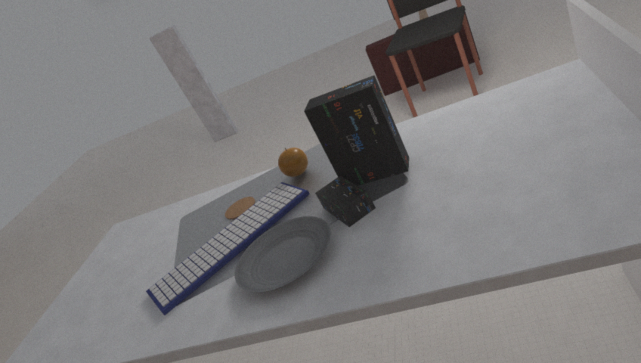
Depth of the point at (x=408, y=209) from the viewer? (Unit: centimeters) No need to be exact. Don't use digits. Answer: ninety-seven centimetres
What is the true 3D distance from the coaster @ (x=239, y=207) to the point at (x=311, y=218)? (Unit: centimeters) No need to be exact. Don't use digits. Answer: thirty-two centimetres
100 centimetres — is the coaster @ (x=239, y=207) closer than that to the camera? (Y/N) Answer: N
